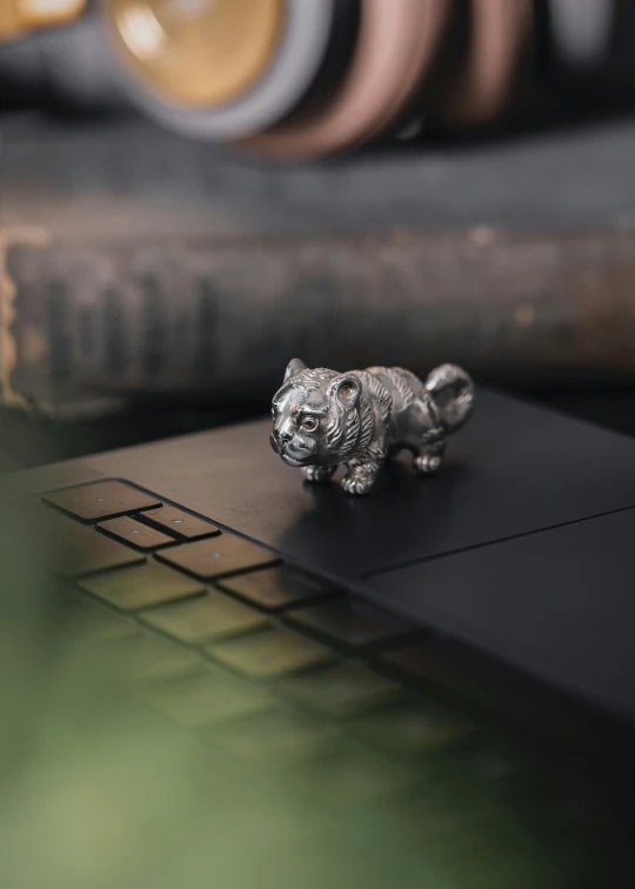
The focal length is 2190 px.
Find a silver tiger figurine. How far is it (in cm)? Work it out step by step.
Location: (367, 420)
Endpoints: (273, 429), (473, 406)
Span in the image = √((473 - 273)² + (429 - 406)²) = 201 px
Physical span ≈ 3.8 cm
Distance from the camera = focal length · physical span / span in the image = 2190 · 3.8 / 201 = 41.4 cm
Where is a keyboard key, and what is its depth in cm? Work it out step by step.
Location: (206, 619)
Endpoints: (144, 620), (266, 617)
Span in the image = √((266 - 144)² + (620 - 617)²) = 122 px
Physical span ≈ 2.0 cm
Distance from the camera = focal length · physical span / span in the image = 2190 · 2.0 / 122 = 35.9 cm
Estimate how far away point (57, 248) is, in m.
0.56
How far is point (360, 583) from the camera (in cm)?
36.9
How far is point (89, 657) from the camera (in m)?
0.35
